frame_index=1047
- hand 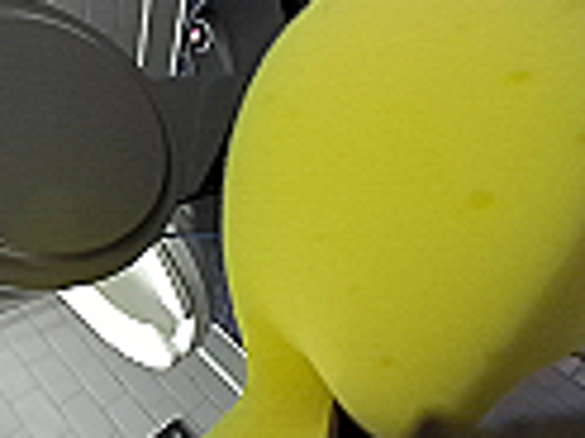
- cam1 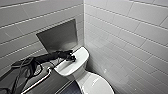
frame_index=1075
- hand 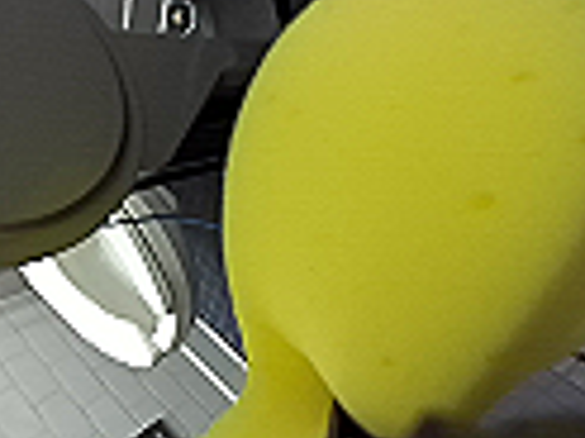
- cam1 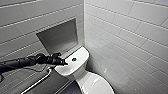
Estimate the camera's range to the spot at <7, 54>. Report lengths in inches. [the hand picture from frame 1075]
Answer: 6.3 inches
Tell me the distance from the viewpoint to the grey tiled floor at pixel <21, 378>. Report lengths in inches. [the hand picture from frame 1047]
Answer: 45.9 inches
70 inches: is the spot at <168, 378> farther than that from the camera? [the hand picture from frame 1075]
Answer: Nope
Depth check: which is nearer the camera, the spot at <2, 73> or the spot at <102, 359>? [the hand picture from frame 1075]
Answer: The spot at <2, 73>
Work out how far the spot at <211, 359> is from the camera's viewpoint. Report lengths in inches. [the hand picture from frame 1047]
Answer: 49.0 inches
